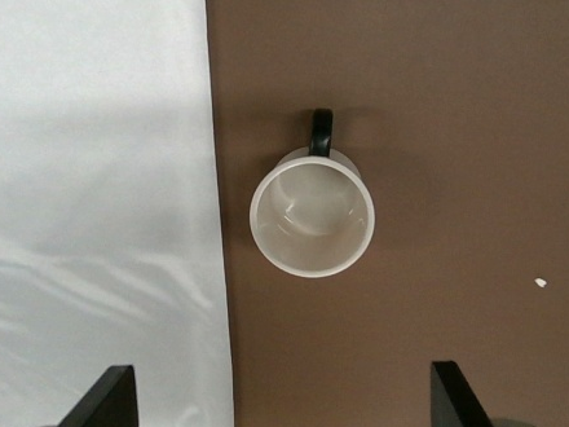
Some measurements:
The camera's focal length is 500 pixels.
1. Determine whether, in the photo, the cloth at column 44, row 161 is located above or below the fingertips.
Above
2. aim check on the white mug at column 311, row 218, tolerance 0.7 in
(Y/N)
Y
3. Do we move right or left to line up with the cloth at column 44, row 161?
Left
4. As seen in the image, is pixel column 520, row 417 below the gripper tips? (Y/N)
Y
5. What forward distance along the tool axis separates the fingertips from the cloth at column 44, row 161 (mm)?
~311 mm
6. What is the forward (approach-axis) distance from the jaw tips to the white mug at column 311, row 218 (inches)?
~12.1 in
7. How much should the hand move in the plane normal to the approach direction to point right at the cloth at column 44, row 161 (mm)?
243 mm left and 50 mm up
